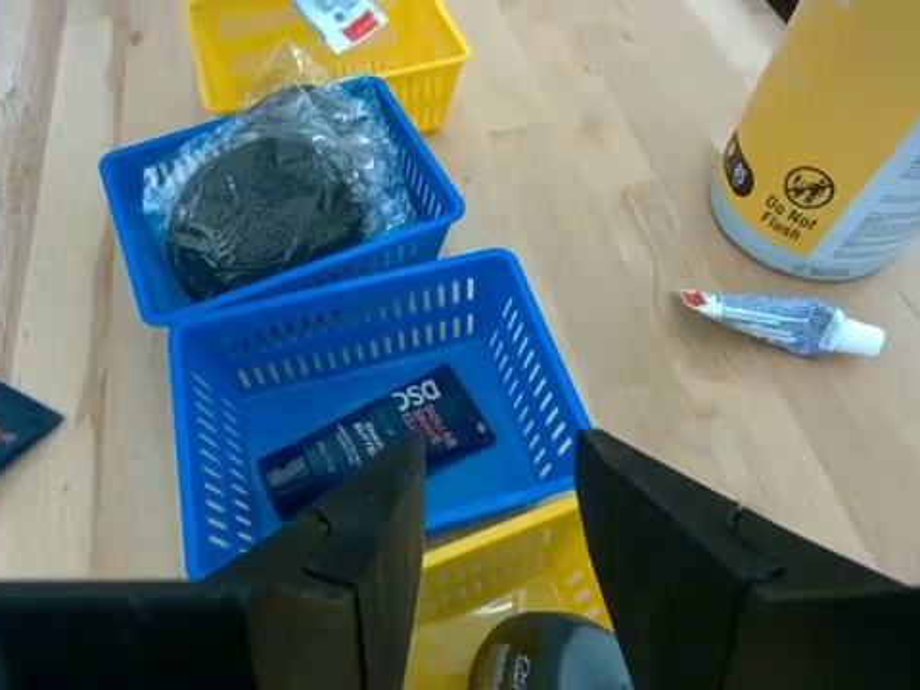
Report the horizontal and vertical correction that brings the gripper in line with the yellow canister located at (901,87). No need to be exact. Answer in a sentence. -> Centering the claw on the yellow canister means moving it 18 cm right and 7 cm up.
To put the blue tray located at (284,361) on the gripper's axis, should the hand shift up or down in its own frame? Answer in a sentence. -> In the gripper frame, pointing straight at the blue tray located at (284,361) requires the gripper to move down.
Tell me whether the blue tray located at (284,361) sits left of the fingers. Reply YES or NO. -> YES
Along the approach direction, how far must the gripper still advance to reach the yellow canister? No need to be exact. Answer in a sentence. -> Only counting the approach direction, the yellow canister is forward of the fingertip plane by 17 cm.
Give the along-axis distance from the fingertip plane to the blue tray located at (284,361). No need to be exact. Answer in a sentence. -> Counting only the direction the gripper points, the blue tray located at (284,361) is ahead of the jaw tips by 17 cm.
